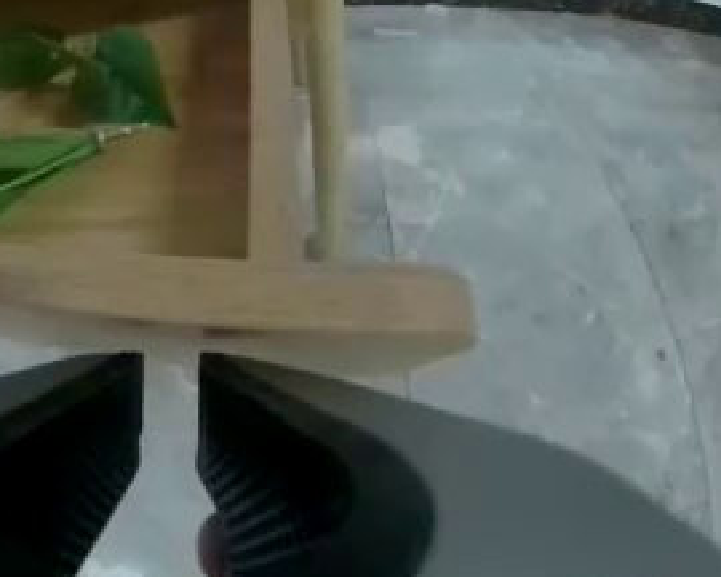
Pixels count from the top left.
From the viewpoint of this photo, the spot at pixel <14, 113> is 164 mm away.
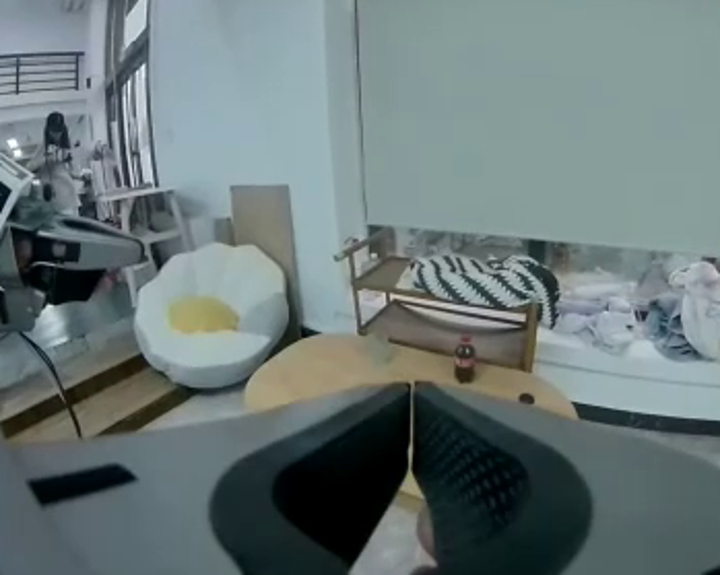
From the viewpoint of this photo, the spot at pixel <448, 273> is 980 mm away.
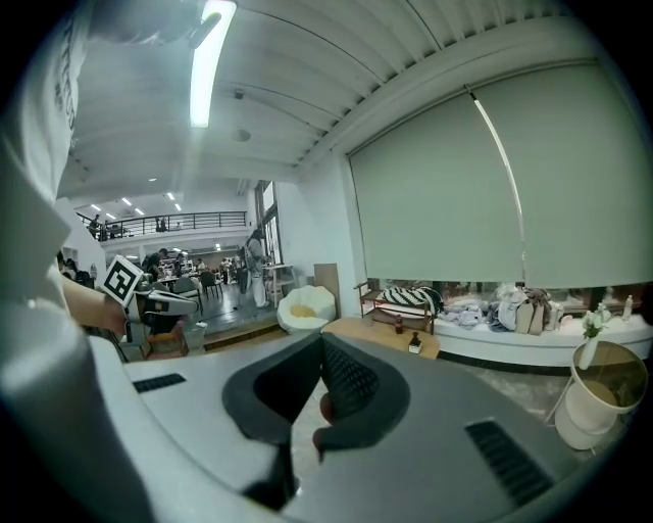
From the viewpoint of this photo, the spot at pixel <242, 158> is 2151 mm away.
